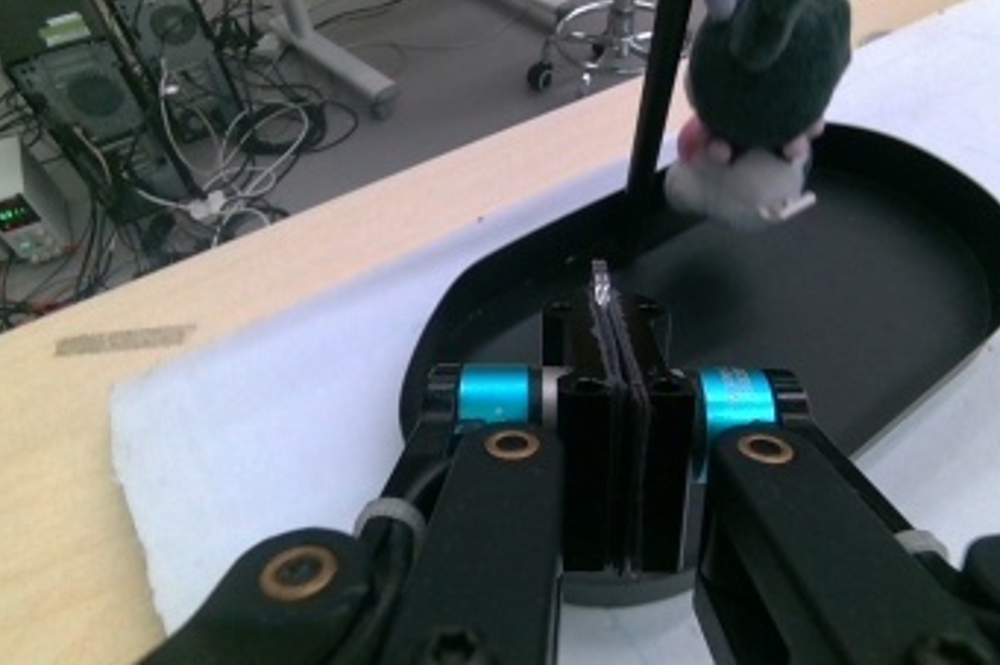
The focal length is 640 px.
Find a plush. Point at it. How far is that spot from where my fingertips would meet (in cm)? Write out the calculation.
Where the fingertips would meet: at (591, 355), depth ≈ 11.4 cm
Plush: at (772, 45), depth ≈ 20.7 cm
Ahead = object depth − fingertip depth = 20.7 − 11.4 = 9.3 cm
Right of the fingertips ≈ 6.7 cm
Down from the fingertips ≈ -9.5 cm
Total distance = √(ahead² + right² + down²) = √(9.3² + 6.7² + (-9.5)²) = 14.9 cm
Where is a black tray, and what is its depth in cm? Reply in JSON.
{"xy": [857, 297], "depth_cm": 30.1}
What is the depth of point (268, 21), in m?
1.76
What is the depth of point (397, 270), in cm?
32.0
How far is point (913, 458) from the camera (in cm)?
25.1
